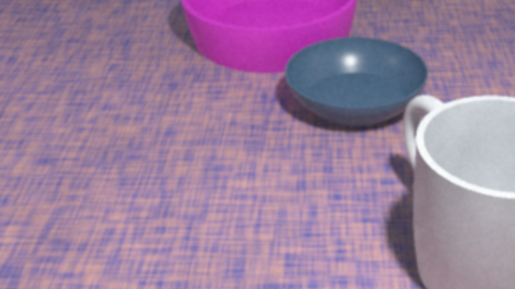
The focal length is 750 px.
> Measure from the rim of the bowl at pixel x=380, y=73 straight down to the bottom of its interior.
~0.021m.
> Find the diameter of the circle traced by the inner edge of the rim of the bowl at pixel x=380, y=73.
~0.094m.
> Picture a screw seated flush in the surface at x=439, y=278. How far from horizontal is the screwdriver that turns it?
~7°.
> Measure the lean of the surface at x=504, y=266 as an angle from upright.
~3°.
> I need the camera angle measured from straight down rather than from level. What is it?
~55°.
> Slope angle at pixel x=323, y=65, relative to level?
~50°.
